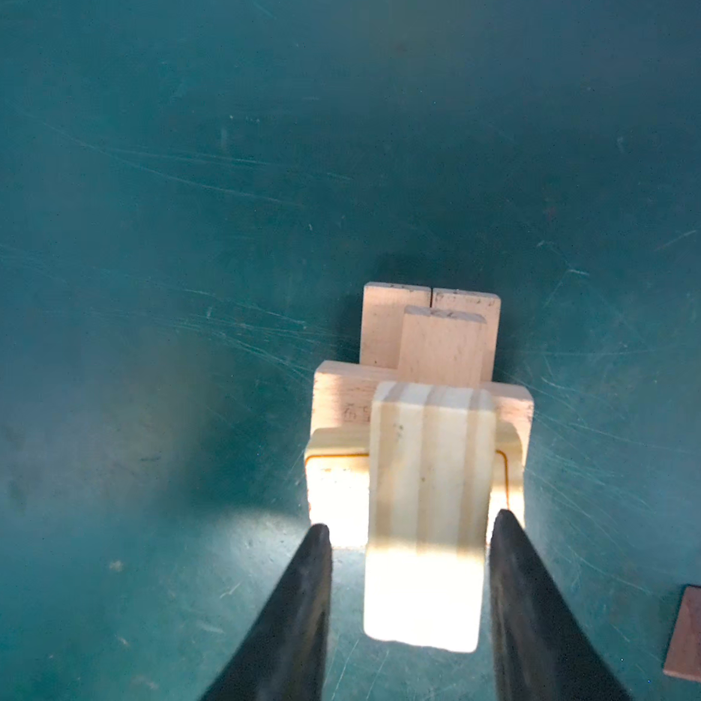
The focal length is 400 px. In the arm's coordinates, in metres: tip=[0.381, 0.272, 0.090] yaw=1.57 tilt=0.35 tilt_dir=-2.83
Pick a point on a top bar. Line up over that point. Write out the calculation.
Top bar: pixel (426, 479)
Where the gripper would land: (386, 542)
Offset right in the image ≈ 0.010 m
Offset up in the image ≈ 0.018 m
Image right, in the arm's axes = (cos(yaw), sin(yaw)) = (cos(1.57), sin(1.57)) = (0.001, 1.000)
Image up, in the arm's axes = (-sin(yaw), cos(yaw)) = (-1.000, 0.001)
Move = offset right × image right + offset up × image up = 0.010 × (0.001, 1.000) + 0.018 × (-1.000, 0.001) = (-0.018, 0.010) m
Target = tip + move = (0.381, 0.272) + (-0.018, 0.010) = (0.363, 0.282) m
Length of the move = √((-0.018)² + 0.010²) = 0.021 m
Already lined up (within 0.02 m)? 0.021 ≥ 0.02, so no
